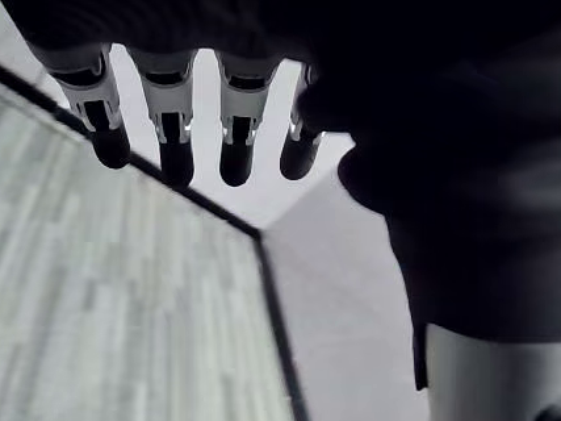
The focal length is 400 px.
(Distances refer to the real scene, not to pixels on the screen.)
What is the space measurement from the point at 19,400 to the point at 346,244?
937 millimetres

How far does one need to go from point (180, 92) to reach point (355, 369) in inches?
39.47

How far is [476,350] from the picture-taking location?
0.087 m

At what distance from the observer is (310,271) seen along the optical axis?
1.294m

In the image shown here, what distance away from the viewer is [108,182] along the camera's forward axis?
3.089 ft

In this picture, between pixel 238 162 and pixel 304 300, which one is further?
pixel 304 300

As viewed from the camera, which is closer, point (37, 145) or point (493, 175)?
point (493, 175)

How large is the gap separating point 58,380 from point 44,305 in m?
0.130

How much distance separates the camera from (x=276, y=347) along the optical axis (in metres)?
0.989

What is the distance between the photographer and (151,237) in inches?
36.46

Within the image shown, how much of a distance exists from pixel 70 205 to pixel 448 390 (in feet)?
2.842

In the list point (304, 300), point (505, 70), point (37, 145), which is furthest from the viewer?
point (304, 300)

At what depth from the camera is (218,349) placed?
0.852 m

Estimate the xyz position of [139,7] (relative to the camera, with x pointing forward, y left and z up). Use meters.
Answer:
(0.071, 0.025, 0.036)

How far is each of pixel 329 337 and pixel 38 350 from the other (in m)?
0.748

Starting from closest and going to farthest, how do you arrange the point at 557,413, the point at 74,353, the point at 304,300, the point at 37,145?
the point at 557,413
the point at 74,353
the point at 37,145
the point at 304,300

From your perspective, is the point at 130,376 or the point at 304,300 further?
the point at 304,300

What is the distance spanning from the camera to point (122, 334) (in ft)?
2.320

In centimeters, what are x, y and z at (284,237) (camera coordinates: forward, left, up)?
(147.2, -1.1, -10.1)

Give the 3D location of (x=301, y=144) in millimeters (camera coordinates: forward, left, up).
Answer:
(148, -7, 24)

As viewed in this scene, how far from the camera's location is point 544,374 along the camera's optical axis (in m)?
0.084

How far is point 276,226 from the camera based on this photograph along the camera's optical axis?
5.017 ft
